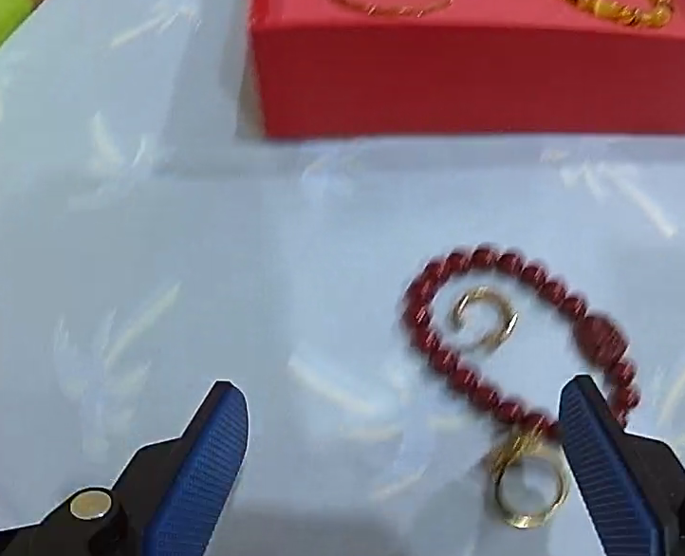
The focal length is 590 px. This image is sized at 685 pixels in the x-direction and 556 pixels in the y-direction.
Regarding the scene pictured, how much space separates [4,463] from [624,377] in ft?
0.578

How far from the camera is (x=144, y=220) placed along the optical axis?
0.182 meters

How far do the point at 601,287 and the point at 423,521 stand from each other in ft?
0.291

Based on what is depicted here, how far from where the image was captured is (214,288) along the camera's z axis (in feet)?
0.556

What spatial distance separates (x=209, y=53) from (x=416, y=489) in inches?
7.29

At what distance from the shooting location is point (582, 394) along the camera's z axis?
104mm

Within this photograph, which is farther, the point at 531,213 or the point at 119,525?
the point at 531,213

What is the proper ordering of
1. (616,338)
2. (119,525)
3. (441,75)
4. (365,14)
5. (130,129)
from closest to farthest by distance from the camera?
(119,525), (616,338), (441,75), (130,129), (365,14)

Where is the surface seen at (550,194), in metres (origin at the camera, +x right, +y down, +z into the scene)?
(0.070, -0.027, 0.185)

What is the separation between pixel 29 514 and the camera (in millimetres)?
133

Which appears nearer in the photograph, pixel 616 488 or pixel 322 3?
pixel 616 488

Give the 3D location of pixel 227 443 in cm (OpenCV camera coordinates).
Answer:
(-2.2, 3.2, 10.8)

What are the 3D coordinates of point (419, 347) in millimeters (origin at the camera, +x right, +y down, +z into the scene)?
(21, 19, 158)

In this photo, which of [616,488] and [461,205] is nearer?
[616,488]

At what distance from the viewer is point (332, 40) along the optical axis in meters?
0.161

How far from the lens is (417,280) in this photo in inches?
6.54

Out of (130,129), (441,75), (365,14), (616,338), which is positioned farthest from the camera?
(365,14)

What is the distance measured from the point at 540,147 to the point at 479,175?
28mm

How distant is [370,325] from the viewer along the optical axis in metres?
0.163

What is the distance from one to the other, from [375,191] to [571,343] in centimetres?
7.8

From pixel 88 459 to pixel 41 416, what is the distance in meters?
0.020

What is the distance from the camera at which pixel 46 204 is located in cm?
18.6

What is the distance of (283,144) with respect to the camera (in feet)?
0.651
